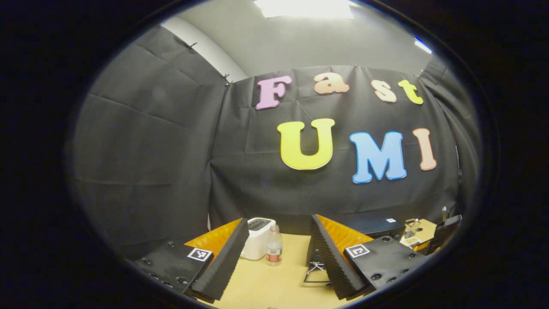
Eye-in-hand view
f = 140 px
[request] Distance of the point at [354, 73] from the lens?
A) 46 centimetres
B) 80 centimetres
C) 139 centimetres
[reply] B
[request] Distance of the white toaster @ [258, 238] from the lens?
A) 69 centimetres
B) 44 centimetres
[reply] B
[request] Distance of the oven @ [373, 225] from the lens?
A) 24 centimetres
B) 53 centimetres
[reply] B
[request] Distance of the small plastic bottle @ [274, 245] from the lens?
A) 56 centimetres
B) 27 centimetres
C) 39 centimetres
[reply] C
[request] Distance of the point at [311, 252] from the lens?
A) 36 centimetres
B) 172 centimetres
C) 78 centimetres
[reply] A
[request] Distance of the point at [325, 202] from the lens?
A) 19 centimetres
B) 36 centimetres
C) 130 centimetres
D) 68 centimetres
[reply] D
[request] Checking: how far is the point at [183, 186] from my camera right now?
A) 146 centimetres
B) 68 centimetres
[reply] B
